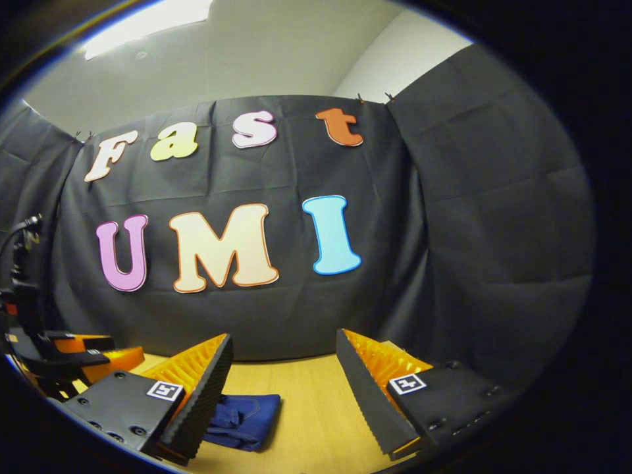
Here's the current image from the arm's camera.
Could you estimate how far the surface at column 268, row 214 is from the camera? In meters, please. 0.691 meters.
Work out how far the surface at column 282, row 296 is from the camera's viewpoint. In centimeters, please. 63.3 centimeters.
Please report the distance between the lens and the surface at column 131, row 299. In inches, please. 19.6 inches.
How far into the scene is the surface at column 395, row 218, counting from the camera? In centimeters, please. 82.7 centimeters.
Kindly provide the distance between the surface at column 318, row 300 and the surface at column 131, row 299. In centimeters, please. 66.9 centimeters.
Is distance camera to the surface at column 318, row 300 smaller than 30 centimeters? Nope.
